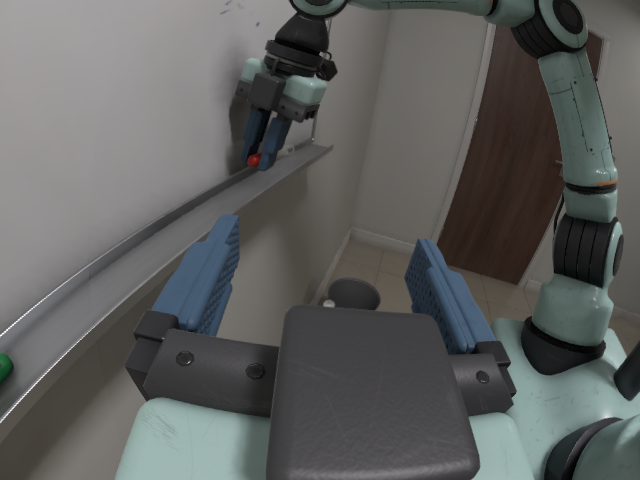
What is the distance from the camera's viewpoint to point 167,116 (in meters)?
0.25

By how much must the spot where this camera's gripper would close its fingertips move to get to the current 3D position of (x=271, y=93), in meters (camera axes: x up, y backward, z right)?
(0.161, -0.127, -0.055)

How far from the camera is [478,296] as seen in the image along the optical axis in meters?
1.82

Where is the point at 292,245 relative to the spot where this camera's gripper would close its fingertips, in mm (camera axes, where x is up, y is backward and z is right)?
(-11, -698, -84)

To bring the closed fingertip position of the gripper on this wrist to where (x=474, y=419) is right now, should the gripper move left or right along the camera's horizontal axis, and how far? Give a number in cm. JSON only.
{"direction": "right", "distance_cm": 3.4}

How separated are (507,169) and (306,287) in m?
1.51

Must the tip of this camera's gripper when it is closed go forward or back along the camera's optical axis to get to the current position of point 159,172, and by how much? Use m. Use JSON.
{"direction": "forward", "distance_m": 0.106}

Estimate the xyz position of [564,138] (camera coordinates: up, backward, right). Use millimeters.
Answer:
(133, -278, 321)

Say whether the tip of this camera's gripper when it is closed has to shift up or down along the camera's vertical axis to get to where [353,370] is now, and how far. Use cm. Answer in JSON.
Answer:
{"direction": "down", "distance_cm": 1.6}

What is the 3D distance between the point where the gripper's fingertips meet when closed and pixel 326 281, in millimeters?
1538

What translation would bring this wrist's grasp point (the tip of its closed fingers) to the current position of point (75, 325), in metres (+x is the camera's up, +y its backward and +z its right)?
(-0.059, -0.001, -0.185)

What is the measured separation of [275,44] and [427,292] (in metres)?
0.29

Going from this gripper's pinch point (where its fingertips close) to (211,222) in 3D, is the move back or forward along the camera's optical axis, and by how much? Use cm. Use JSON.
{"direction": "forward", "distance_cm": 15.3}

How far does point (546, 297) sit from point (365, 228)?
1.84 meters

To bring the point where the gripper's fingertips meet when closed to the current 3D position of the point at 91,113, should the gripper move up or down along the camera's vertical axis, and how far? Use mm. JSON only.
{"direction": "up", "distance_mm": 101}

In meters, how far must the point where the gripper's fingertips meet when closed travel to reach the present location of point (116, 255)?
0.21

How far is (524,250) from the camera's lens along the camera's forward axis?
183.8 cm

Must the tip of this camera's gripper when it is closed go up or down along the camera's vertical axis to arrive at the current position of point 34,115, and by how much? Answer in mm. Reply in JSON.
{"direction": "up", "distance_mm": 87}

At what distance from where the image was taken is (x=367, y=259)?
79.94 inches

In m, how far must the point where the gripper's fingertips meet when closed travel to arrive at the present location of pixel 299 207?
0.67
